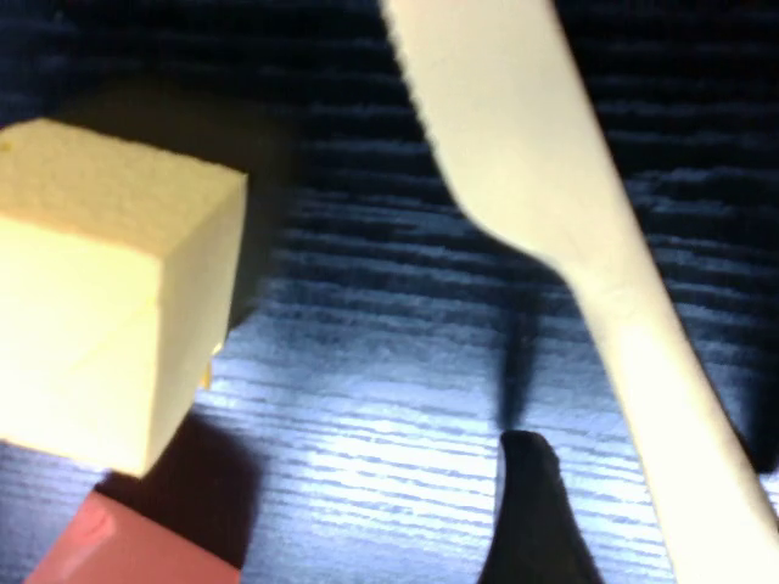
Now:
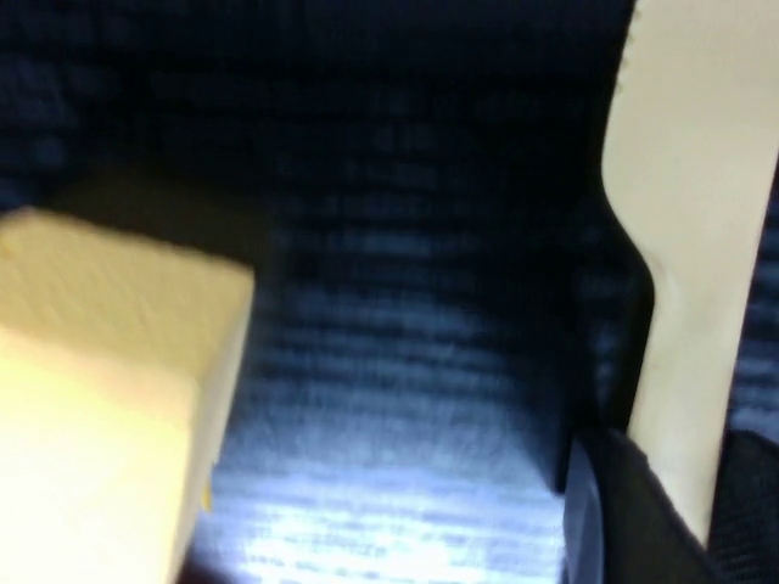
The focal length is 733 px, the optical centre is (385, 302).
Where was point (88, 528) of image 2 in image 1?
[78, 393]
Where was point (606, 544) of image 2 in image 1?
on the gripper
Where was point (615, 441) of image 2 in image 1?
on the gripper
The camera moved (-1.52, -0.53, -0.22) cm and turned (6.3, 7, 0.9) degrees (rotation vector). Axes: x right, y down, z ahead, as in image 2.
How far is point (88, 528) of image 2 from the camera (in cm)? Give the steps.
In image 1: (78, 393)
Lens distortion: small
With the camera's turn undone = (78, 393) rotated by (-6.3, -7, -0.9) degrees = (-39, 491)
Disparity in x = -39 - 88 = -127 px
Pixels from centre = -39 - 385 = -424 px
Depth = (focal length × move right - pixels from centre × move ahead) / disparity = (733 × (-1.52) - (-424) × (-0.22)) / (-127) = (-1114.16 - 93.28) / (-127) = -1207.44 / (-127) = 9.5 cm
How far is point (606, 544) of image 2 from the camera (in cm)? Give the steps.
In image 1: it moves with the camera, so can't triangulate
Depth ≈ 8.2 cm
